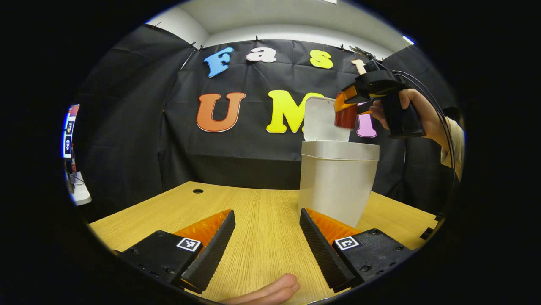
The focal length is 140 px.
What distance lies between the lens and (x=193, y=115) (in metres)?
0.656

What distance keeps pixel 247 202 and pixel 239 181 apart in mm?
209

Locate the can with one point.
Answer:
(346, 118)

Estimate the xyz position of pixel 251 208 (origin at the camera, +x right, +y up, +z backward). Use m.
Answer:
(-0.063, -0.217, -0.454)

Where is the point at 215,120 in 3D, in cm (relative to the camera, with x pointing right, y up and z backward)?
(-28.9, 21.2, -66.6)

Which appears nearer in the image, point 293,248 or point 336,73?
point 293,248

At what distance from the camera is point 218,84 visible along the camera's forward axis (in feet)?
2.206

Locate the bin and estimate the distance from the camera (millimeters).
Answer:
(336, 182), 259 millimeters

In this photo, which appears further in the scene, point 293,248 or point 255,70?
point 255,70

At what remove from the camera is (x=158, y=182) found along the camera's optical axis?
0.613 m

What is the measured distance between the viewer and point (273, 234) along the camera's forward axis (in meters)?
0.298

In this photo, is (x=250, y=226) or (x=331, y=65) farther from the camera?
(x=331, y=65)

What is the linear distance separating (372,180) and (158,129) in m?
1.020

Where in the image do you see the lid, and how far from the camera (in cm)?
(321,118), 41.2 cm

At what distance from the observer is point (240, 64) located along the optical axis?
68.3 cm

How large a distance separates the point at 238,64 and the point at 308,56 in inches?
20.38

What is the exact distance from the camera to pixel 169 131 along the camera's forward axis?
2.084 ft

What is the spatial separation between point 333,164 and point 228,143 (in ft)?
1.798

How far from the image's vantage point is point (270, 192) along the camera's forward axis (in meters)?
0.651

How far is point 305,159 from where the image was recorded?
0.365 meters
